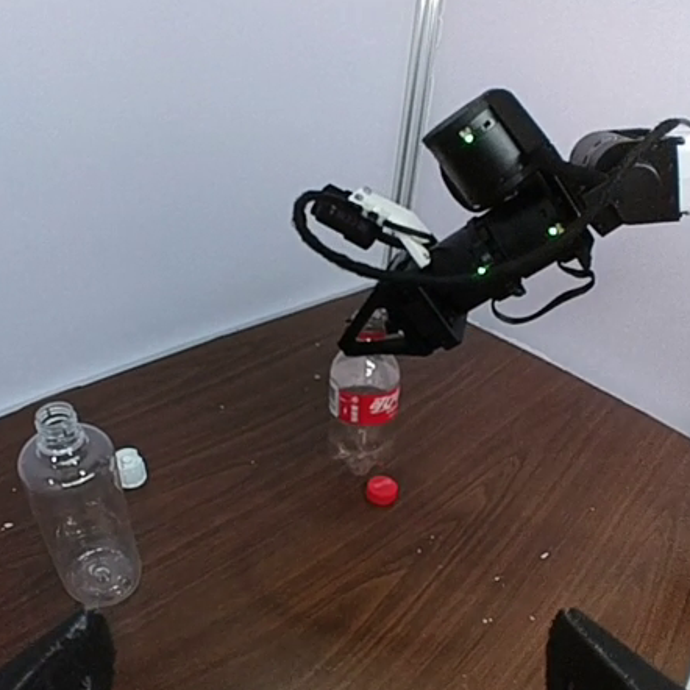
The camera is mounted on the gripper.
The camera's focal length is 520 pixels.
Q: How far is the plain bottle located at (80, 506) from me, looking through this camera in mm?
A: 306 mm
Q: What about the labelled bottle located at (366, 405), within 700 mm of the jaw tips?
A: yes
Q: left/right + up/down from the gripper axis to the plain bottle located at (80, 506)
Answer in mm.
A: 160 mm left; 117 mm down
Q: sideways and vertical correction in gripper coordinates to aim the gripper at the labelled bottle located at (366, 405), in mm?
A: 31 mm right; 119 mm down
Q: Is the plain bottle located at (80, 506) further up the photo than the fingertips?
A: yes
